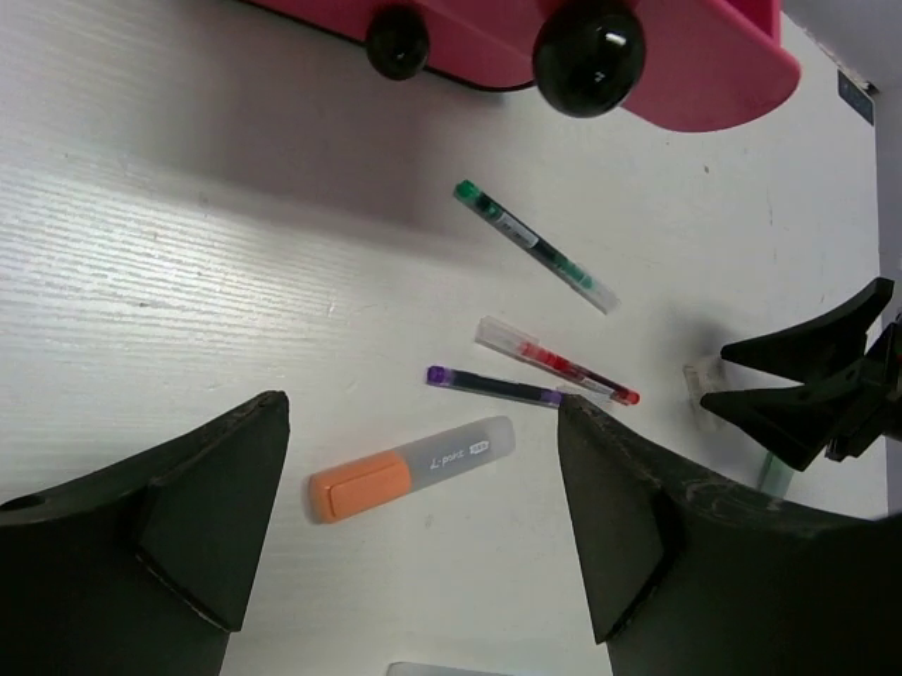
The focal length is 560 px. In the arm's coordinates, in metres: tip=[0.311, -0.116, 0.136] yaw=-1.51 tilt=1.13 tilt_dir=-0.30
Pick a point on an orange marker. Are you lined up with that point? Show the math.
Orange marker: pixel (348, 489)
Going straight down, the gripper lands at: (269, 408)
Gap right in the image ≈ 0.034 m
Gap up in the image ≈ -0.037 m
Image right, in the arm's axes = (cos(yaw), sin(yaw)) = (cos(-1.51), sin(-1.51)) = (0.061, -0.998)
Image up, in the arm's axes = (-sin(yaw), cos(yaw)) = (0.998, 0.061)
Move = gap right * image right + gap up * image up = 0.034 * (0.061, -0.998) + (-0.037) * (0.998, 0.061) = (-0.035, -0.036) m
New position = tip + move = (0.311, -0.116) + (-0.035, -0.036) = (0.276, -0.152) m
Length of the move = sqrt((-0.035)^2 + (-0.036)^2) = 0.050 m
Lined up (within 0.02 m)? 0.050 >= 0.02, so no
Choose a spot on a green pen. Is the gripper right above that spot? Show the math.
Green pen: pixel (468, 193)
Going straight down, the gripper lands at: (269, 408)
Gap right in the image ≈ 0.104 m
Gap up in the image ≈ 0.120 m
Image right, in the arm's axes = (cos(yaw), sin(yaw)) = (cos(-1.51), sin(-1.51)) = (0.061, -0.998)
Image up, in the arm's axes = (-sin(yaw), cos(yaw)) = (0.998, 0.061)
Move = gap right * image right + gap up * image up = 0.104 * (0.061, -0.998) + 0.120 * (0.998, 0.061) = (0.126, -0.096) m
New position = tip + move = (0.311, -0.116) + (0.126, -0.096) = (0.437, -0.212) m
Length of the move = sqrt(0.126^2 + (-0.096)^2) = 0.158 m
Lined up (within 0.02 m)? 0.158 >= 0.02, so no
